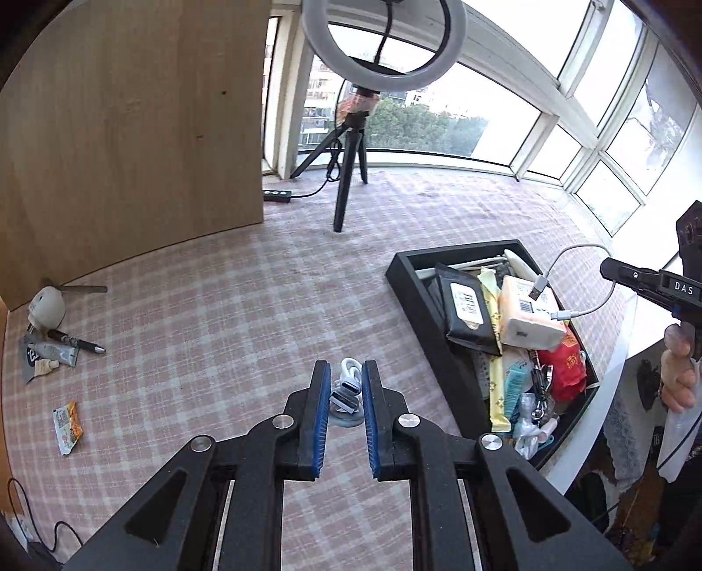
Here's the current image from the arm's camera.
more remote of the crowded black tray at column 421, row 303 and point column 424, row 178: point column 424, row 178
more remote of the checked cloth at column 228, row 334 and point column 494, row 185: point column 494, row 185
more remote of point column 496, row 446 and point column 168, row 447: point column 168, row 447
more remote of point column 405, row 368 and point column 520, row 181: point column 520, row 181
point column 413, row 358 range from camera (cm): 32.4
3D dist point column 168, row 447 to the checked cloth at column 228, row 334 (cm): 15.0
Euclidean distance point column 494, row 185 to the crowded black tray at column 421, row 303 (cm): 64.6
